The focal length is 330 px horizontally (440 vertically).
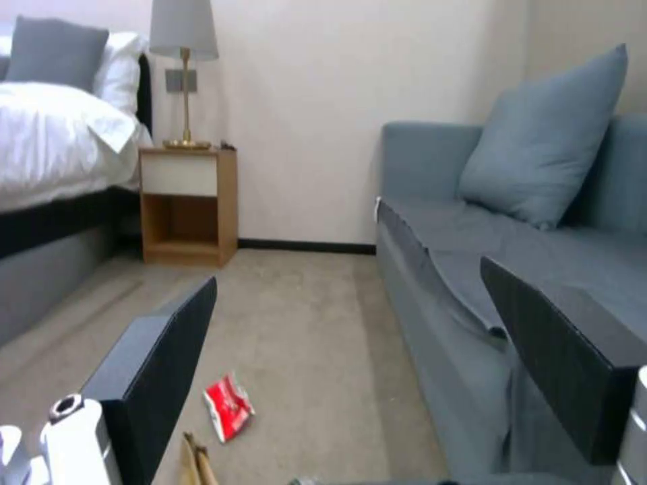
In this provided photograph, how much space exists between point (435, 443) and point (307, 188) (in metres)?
1.35

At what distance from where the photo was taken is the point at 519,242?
0.85 m

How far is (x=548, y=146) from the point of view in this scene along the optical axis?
3.668 feet

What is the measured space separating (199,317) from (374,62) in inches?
73.57

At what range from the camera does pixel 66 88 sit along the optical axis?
1323mm

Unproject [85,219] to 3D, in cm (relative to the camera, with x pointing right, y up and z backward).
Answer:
(-96.7, 6.2, -133.7)

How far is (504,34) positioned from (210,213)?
1.77 metres

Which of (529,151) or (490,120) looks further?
(490,120)

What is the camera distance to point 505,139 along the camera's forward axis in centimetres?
132.0

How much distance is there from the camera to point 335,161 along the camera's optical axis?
1.88m

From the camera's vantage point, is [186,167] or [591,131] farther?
[186,167]

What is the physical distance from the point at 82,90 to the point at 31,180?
635 millimetres

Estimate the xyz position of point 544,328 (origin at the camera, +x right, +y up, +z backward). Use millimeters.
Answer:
(63, -19, -94)

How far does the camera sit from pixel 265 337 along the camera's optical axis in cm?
109.4

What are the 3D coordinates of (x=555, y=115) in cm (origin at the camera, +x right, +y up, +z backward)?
(79.3, 31.8, -112.3)

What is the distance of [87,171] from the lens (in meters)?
1.25

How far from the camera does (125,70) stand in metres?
1.67

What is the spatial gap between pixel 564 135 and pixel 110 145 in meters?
1.65

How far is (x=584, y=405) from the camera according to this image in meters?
0.08

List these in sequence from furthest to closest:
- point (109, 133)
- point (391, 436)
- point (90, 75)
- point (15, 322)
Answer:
point (90, 75)
point (109, 133)
point (15, 322)
point (391, 436)

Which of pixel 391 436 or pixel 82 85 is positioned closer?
pixel 391 436

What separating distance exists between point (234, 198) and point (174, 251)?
382 mm

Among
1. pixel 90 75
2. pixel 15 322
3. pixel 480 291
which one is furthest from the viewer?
pixel 90 75
